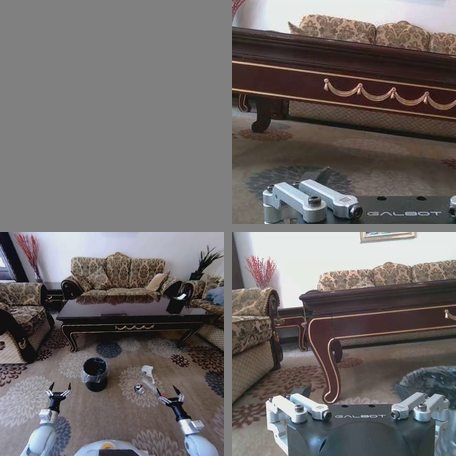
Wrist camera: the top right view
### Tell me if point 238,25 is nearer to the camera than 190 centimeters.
no

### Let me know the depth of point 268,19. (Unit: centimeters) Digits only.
303.5

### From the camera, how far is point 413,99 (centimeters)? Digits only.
85.7

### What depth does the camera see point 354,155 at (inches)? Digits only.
55.3

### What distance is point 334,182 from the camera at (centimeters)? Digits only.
103.7

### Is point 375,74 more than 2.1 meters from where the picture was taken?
no

